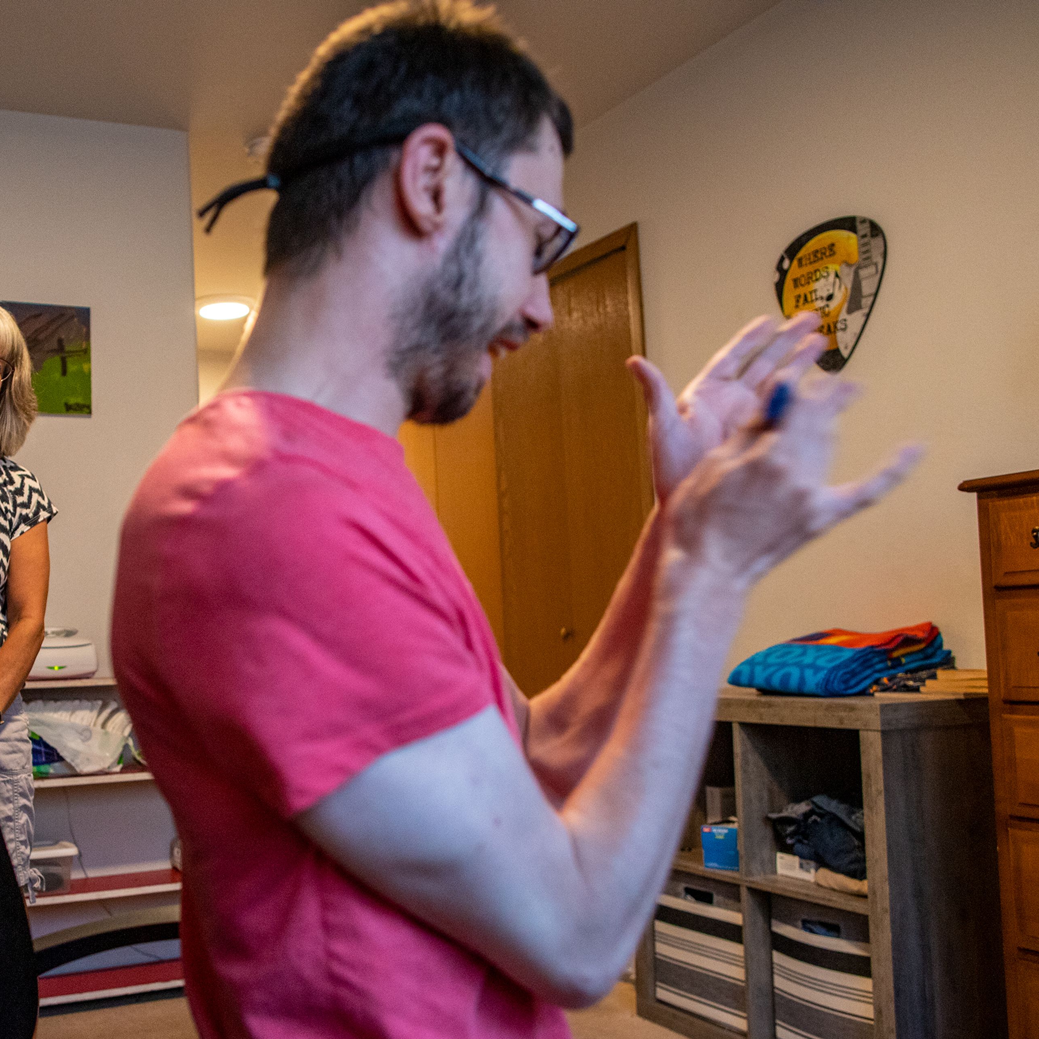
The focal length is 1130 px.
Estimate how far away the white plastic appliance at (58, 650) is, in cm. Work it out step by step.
Edge pixels: (32, 667), (97, 667)
Actual span ≈ 20.7 cm
Span in pixels = 97 - 32 = 65 px
Distance = focal length · actual span / span in pixels = 1130 · 20.7 / 65 = 359.9 cm
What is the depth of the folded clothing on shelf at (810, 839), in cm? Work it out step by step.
Edge pixels: (767, 816), (865, 855)
Actual span ≈ 24.4 cm
Span in pixels = √((865 - 767)² + (855 - 816)²) = 105 px
Distance = focal length · actual span / span in pixels = 1130 · 24.4 / 105 = 262.6 cm
